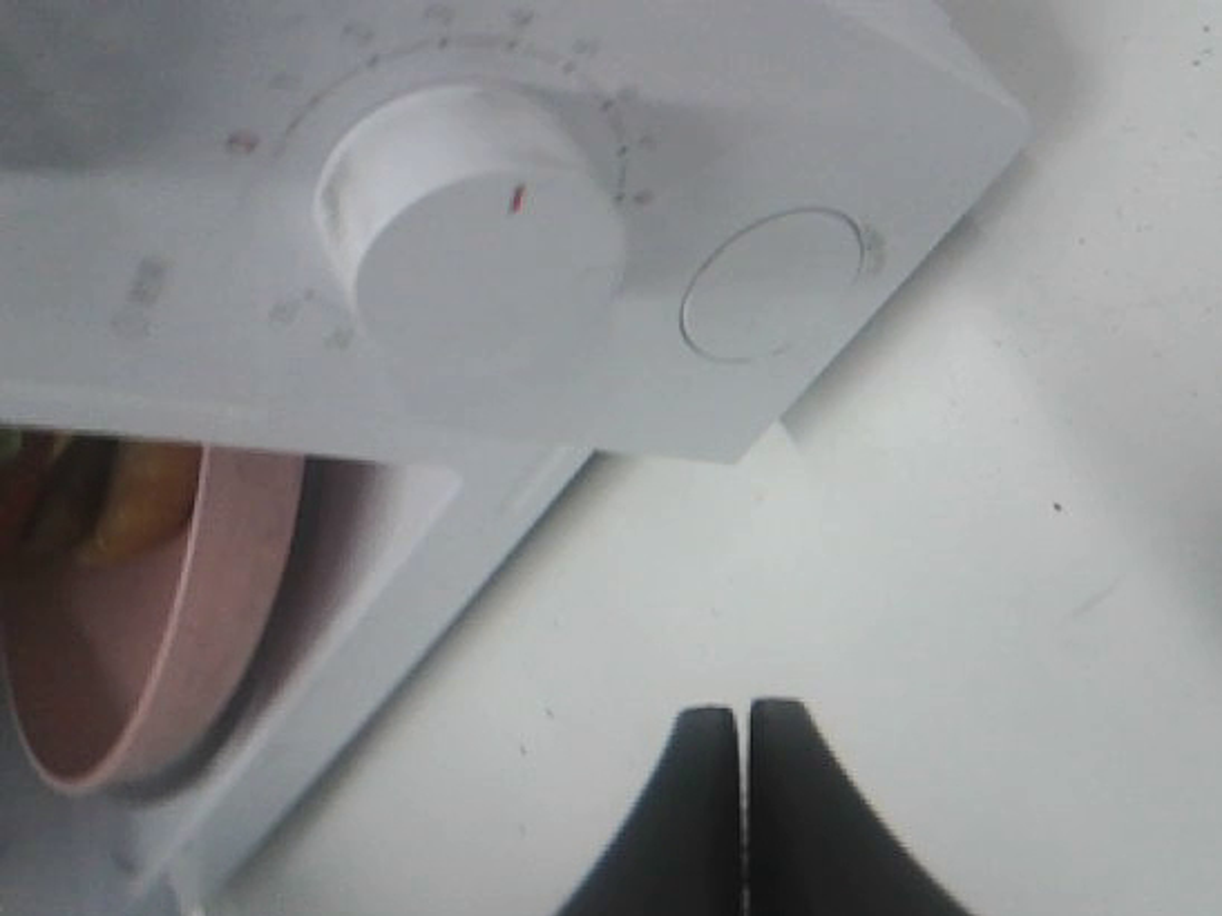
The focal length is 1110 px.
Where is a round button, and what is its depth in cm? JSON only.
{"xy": [769, 287], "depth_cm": 18.1}
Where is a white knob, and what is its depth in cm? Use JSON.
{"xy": [472, 222], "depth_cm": 13.0}
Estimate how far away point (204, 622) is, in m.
0.277
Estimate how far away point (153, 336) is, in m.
0.148
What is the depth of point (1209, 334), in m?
0.183
